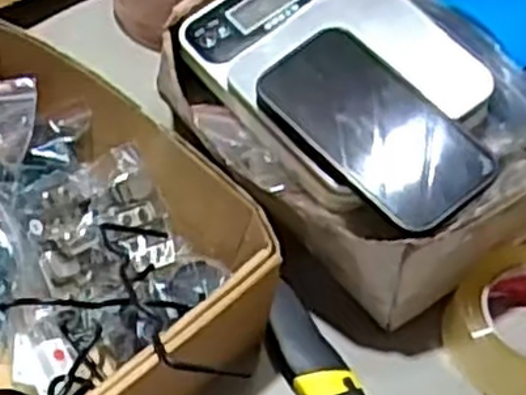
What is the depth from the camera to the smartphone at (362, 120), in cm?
59.6
